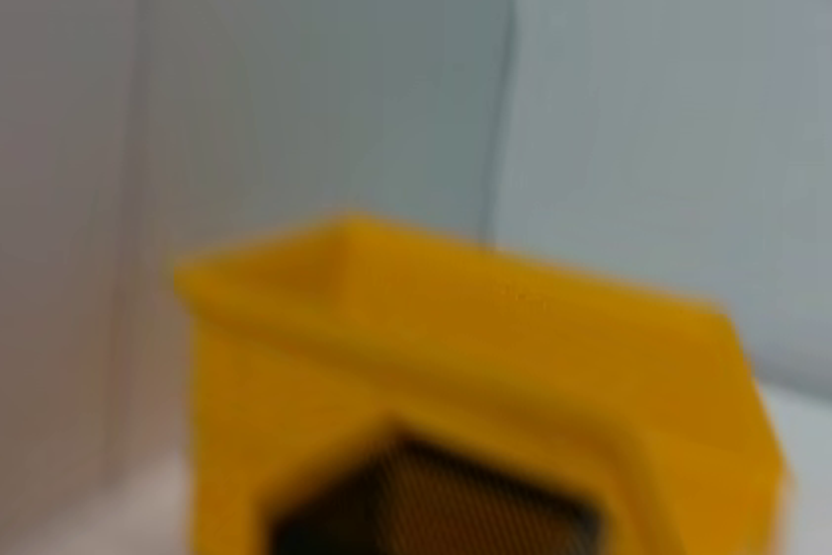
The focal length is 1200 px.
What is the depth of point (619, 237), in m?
0.847
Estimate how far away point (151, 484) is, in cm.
55.0
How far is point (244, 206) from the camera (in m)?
0.584
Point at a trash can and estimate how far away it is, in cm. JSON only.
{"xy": [467, 411], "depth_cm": 41.1}
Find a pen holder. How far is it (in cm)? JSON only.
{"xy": [429, 540], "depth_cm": 36.6}
